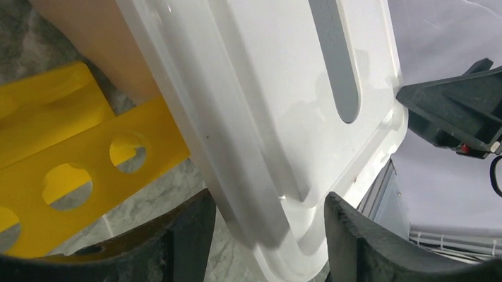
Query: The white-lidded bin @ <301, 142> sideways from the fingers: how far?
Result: right by 16 millimetres
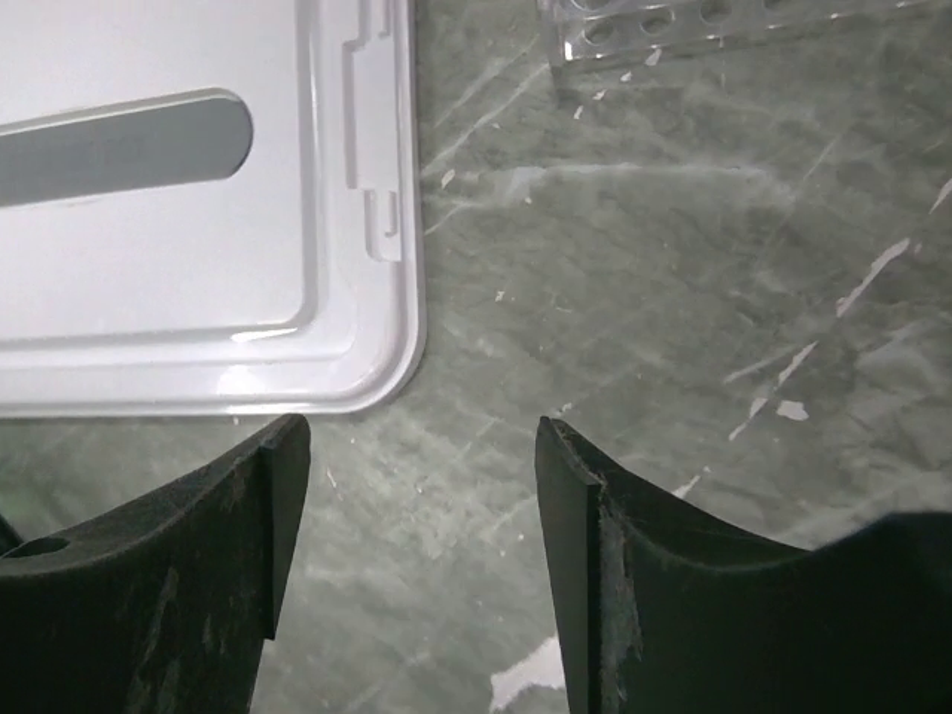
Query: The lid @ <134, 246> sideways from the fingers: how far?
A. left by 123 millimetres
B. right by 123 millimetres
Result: A. left by 123 millimetres
